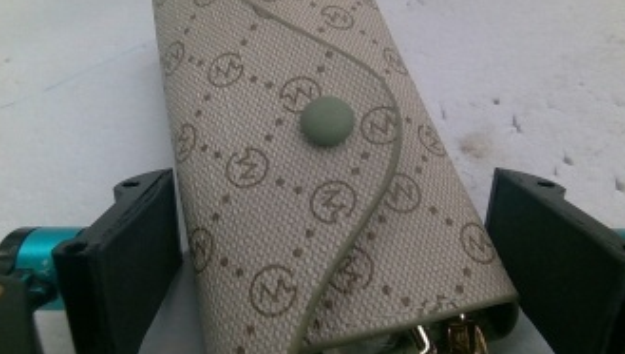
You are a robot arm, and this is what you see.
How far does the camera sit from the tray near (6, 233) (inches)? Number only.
Not found
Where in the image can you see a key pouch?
(310, 191)
